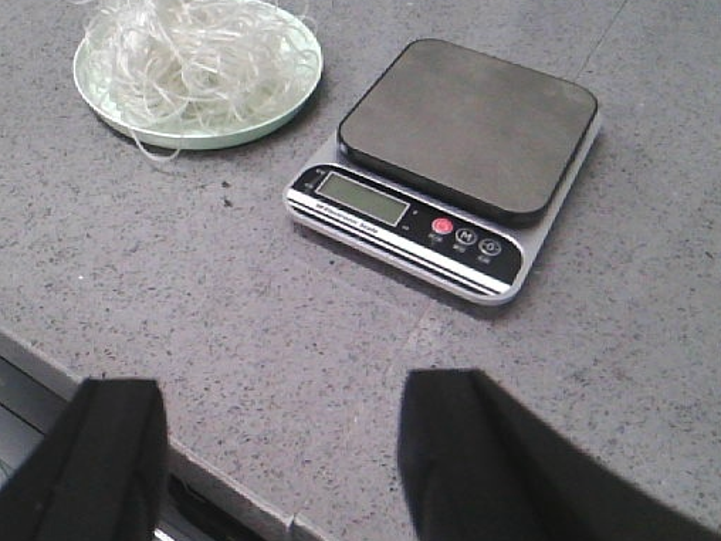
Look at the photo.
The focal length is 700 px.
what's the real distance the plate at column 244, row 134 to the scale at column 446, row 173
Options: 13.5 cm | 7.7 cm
13.5 cm
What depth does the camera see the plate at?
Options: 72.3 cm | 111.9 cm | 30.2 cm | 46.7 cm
46.7 cm
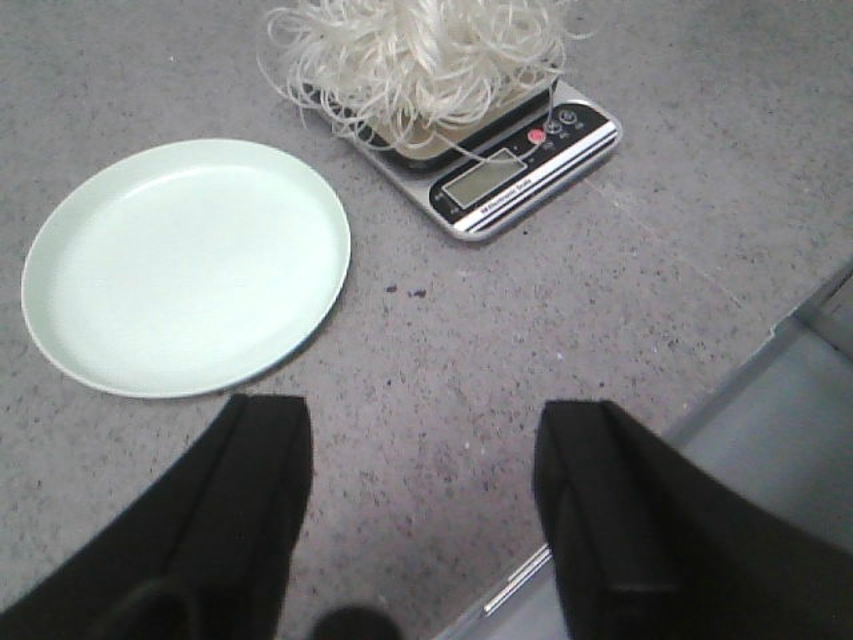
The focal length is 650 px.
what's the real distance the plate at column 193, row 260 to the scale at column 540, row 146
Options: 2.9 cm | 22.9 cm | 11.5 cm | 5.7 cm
22.9 cm
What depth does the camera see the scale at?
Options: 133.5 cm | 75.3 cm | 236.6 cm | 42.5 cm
42.5 cm
